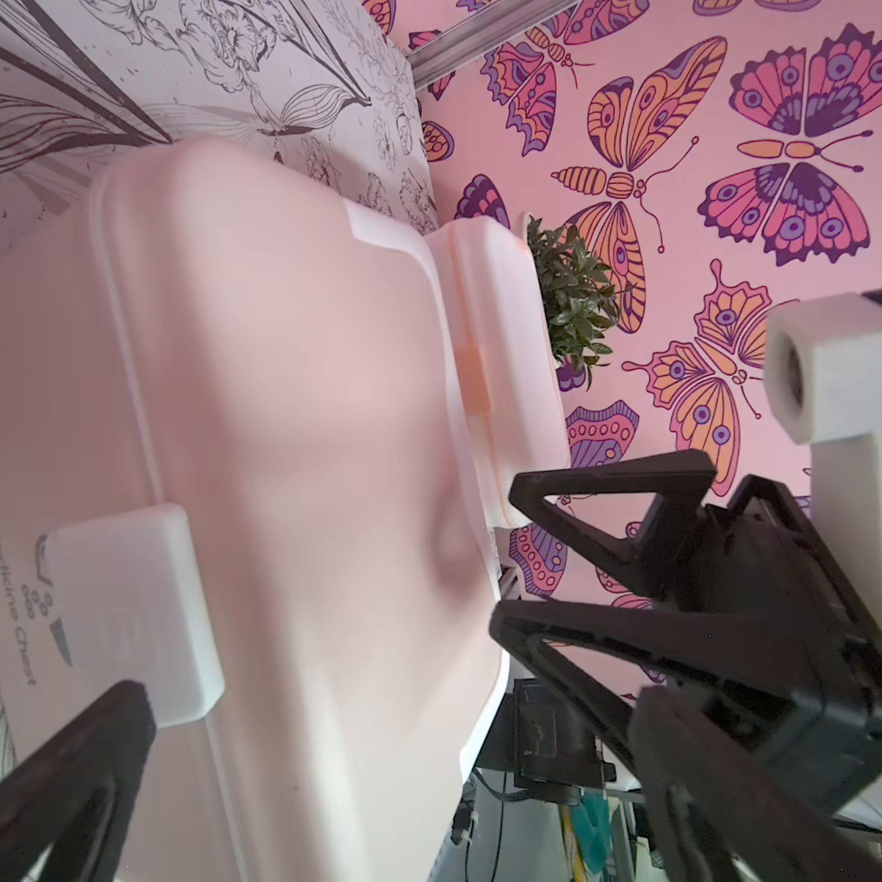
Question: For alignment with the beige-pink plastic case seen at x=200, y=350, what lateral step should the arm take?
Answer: Left: 4.5 cm.

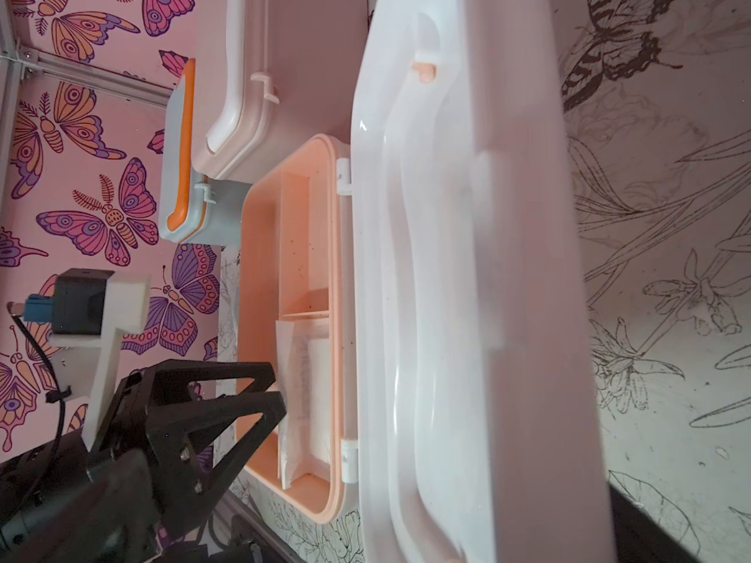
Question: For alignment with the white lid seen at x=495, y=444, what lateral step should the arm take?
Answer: Right: 2.1 cm.

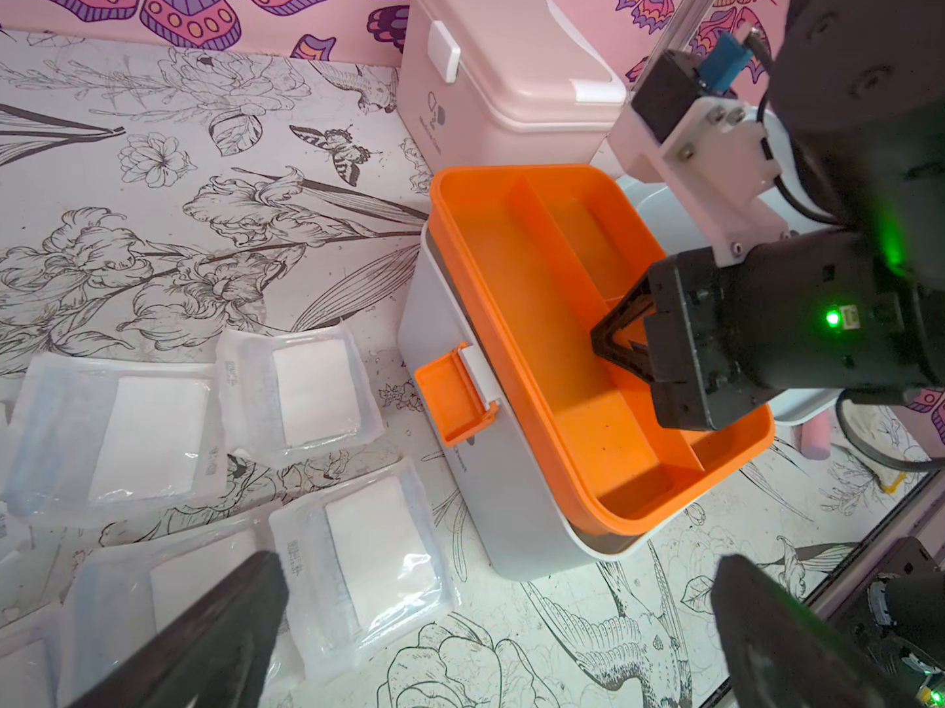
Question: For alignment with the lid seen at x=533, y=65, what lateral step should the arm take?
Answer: Right: 2.8 cm.

